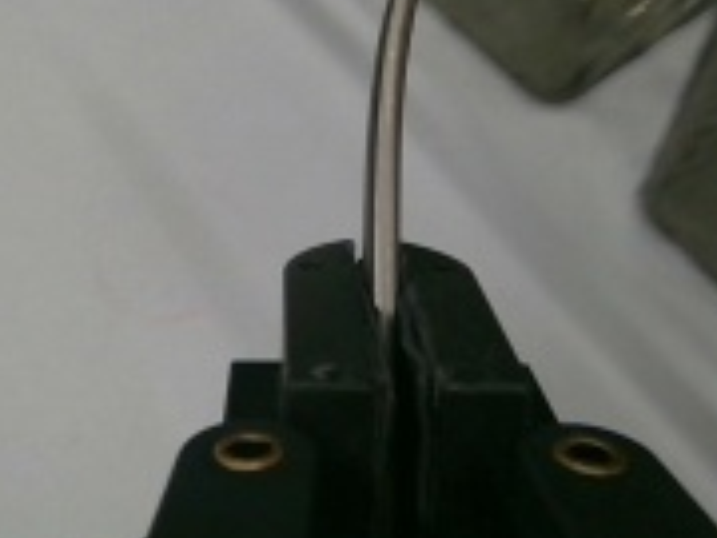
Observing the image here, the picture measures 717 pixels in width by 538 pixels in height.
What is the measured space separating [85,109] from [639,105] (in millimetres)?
147

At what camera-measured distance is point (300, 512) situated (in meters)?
0.063

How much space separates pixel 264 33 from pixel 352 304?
169mm

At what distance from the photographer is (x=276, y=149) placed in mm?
225

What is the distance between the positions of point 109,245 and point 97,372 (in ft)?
0.112

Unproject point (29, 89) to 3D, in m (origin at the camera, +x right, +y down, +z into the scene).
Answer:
(-0.094, -0.051, 0.239)

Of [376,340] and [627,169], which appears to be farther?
[627,169]

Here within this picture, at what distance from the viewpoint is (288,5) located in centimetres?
24.6

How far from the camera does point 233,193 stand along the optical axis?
8.66 inches

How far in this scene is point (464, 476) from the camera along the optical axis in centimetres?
7.6

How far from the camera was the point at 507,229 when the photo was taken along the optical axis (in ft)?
0.693

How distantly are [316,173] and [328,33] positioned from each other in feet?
0.150

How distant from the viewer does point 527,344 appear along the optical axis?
0.652 feet

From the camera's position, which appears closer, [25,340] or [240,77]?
[25,340]

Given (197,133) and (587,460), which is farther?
(197,133)

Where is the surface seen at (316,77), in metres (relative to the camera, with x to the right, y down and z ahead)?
(-0.012, -0.052, 0.234)

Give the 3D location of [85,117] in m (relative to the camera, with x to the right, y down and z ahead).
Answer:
(-0.076, -0.042, 0.234)

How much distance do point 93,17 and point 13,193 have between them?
0.062 m

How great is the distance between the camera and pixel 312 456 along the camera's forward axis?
6.9cm

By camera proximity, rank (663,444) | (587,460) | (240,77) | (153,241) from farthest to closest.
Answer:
(240,77), (153,241), (663,444), (587,460)

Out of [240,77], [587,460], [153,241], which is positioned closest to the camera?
[587,460]

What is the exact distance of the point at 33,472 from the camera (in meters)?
0.191

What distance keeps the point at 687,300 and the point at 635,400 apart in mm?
27
